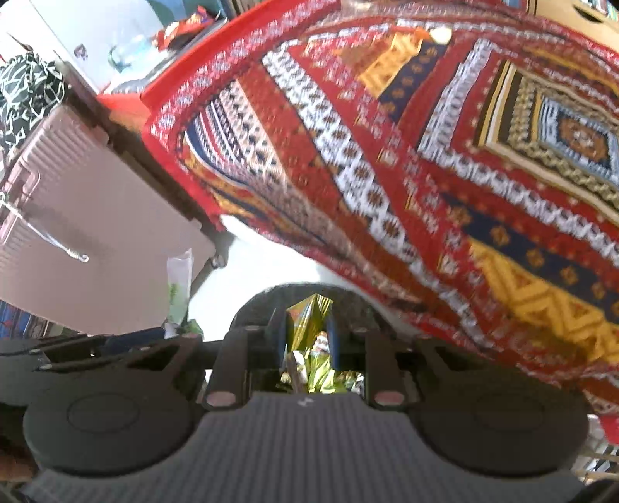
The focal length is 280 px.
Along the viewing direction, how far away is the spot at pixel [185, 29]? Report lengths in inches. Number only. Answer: 14.7
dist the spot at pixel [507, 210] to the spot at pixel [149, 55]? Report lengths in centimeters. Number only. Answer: 60.2
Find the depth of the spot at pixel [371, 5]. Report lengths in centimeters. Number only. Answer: 34.8
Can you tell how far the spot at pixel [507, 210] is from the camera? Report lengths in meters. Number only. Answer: 0.175
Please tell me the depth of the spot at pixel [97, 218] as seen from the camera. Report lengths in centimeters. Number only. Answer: 56.2
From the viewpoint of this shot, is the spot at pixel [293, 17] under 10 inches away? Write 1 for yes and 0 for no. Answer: 0
